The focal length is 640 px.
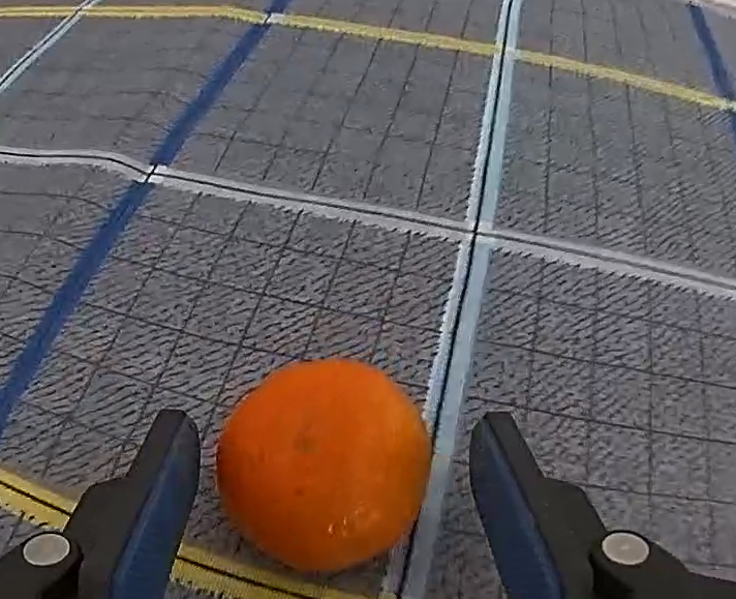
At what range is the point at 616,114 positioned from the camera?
0.224 metres

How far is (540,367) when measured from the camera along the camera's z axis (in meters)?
0.155

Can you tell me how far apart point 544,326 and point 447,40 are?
0.480 feet

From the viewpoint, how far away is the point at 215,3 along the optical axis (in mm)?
272

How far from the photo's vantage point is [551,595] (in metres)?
0.075

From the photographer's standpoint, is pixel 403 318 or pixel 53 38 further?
pixel 53 38

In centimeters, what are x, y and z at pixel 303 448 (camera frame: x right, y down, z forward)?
(-1.1, 2.6, 10.8)

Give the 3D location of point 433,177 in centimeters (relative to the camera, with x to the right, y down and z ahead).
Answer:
(2.1, -3.8, 19.6)

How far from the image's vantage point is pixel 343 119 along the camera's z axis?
8.43 inches

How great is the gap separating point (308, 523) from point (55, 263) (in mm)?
113

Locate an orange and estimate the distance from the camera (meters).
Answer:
[325, 463], 0.107 meters

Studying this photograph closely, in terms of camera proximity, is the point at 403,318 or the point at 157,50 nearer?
the point at 403,318

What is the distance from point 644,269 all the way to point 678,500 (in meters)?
0.071

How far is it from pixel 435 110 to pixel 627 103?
8.0cm

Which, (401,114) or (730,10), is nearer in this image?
(401,114)

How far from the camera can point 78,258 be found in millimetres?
172

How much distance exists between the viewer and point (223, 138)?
0.206 m

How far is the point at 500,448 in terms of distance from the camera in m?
0.105
